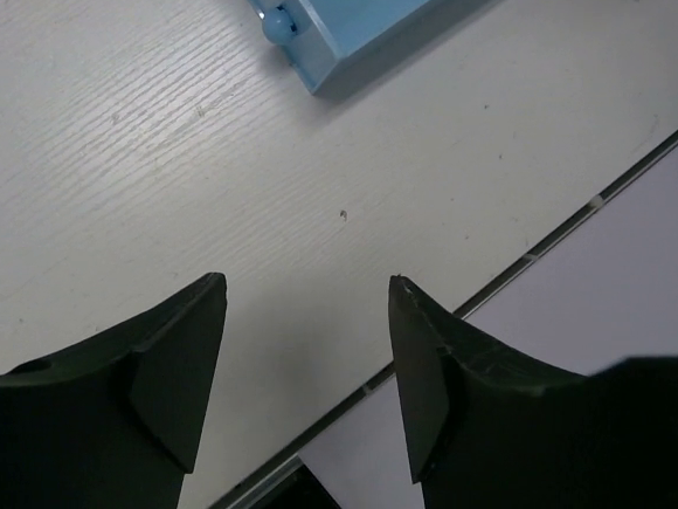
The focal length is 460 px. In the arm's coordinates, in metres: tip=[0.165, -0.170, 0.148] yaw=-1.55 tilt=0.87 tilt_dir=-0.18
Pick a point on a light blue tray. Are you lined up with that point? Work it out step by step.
Light blue tray: at (329, 2)
Where the gripper would land if it went straight down: (263, 250)
Gap right in the image ~ 0.039 m
Gap up in the image ~ 0.152 m
Image right, in the arm's axes = (cos(yaw), sin(yaw)) = (cos(-1.55), sin(-1.55)) = (0.021, -1.000)
Image up, in the arm's axes = (-sin(yaw), cos(yaw)) = (1.000, 0.021)
Move = gap right * image right + gap up * image up = 0.039 * (0.021, -1.000) + 0.152 * (1.000, 0.021) = (0.153, -0.036) m
Target = tip + move = (0.165, -0.170) + (0.153, -0.036) = (0.318, -0.206) m
Length of the move = sqrt(0.153**2 + (-0.036)**2) = 0.157 m
Lined up (within 0.02 m)? 0.157 >= 0.02, so no
